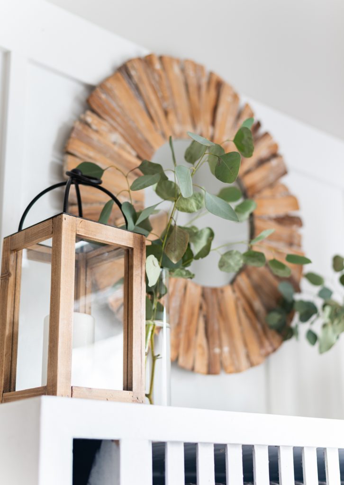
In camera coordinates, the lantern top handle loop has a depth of 1.46 m.
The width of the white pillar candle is 0.08 m.
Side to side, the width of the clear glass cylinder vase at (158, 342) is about 0.04 m.
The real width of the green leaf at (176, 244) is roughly 0.03 m.
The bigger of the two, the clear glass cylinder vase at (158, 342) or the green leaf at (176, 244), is the clear glass cylinder vase.
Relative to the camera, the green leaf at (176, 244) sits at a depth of 1.42 m.
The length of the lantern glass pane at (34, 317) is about 0.22 m.
